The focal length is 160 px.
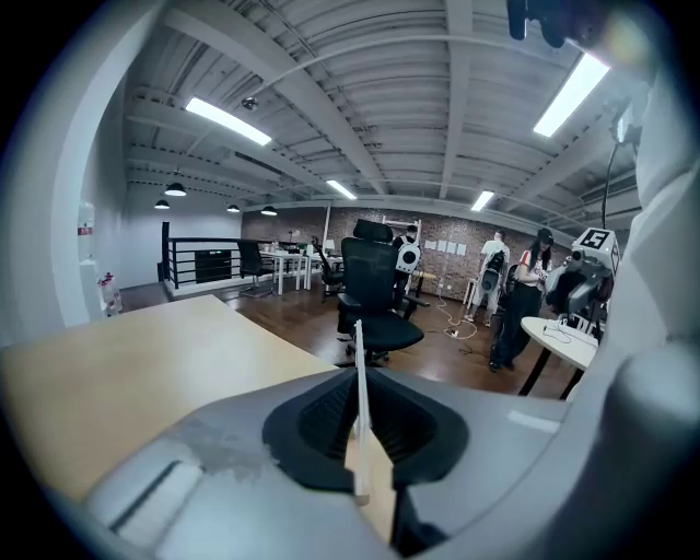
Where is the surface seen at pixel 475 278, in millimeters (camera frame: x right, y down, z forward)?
(3156, -133, 3751)

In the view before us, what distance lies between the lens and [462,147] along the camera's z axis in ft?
5.915

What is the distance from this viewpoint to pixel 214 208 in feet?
13.408

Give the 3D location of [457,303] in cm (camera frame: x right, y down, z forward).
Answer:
(263.4, 51.2, 379.4)

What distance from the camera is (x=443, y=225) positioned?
386.4 centimetres

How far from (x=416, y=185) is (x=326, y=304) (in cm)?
346.2

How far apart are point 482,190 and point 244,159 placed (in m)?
4.309

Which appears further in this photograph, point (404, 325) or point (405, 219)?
point (405, 219)

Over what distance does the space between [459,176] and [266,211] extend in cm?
484.8

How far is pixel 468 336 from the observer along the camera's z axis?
6.989 ft

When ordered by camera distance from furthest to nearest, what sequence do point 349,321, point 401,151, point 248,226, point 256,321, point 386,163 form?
point 248,226
point 386,163
point 401,151
point 256,321
point 349,321

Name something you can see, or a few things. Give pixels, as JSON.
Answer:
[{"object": "card", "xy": [363, 407]}]

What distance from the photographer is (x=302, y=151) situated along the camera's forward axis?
267.1 centimetres

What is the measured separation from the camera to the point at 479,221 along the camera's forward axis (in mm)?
3465

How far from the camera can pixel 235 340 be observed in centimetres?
36.2

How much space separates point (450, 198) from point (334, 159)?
304.6 cm

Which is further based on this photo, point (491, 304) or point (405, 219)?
point (405, 219)

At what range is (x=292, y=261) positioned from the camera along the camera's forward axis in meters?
4.284
